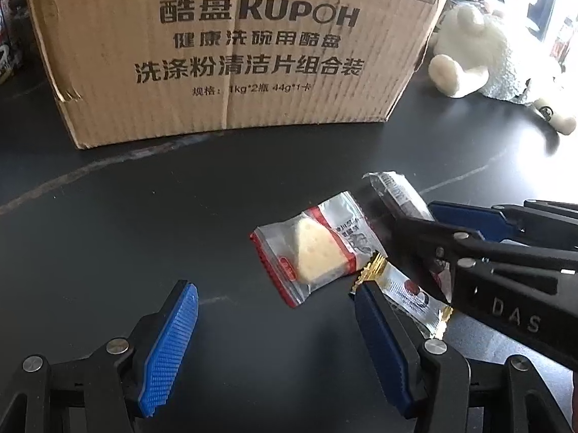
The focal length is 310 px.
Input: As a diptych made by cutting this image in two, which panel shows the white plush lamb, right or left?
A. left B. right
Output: B
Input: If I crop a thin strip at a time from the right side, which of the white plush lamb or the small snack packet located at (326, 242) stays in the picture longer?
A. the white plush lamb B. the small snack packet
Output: B
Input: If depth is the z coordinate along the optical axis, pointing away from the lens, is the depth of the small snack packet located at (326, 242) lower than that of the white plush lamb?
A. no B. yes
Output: B
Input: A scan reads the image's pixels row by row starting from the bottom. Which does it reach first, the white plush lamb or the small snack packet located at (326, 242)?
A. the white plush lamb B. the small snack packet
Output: B
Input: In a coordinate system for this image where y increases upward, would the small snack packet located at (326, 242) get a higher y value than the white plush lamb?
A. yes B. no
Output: B
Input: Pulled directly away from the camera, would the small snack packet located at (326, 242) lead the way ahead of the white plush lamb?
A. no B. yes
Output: A
